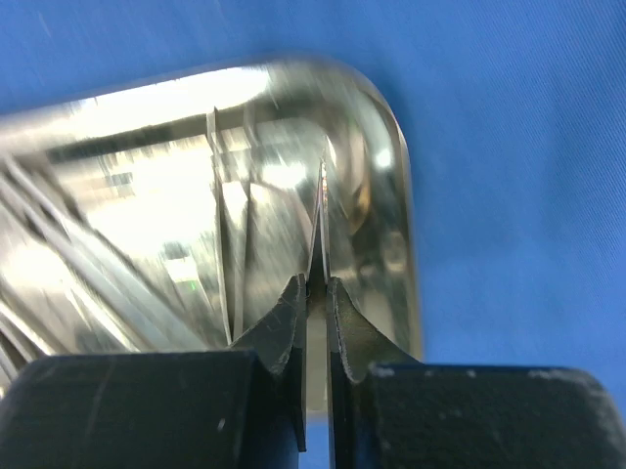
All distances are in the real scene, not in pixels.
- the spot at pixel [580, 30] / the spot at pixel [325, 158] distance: 8.4 cm
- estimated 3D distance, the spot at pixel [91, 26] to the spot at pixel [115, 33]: 0.7 cm
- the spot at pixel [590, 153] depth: 13.0 cm
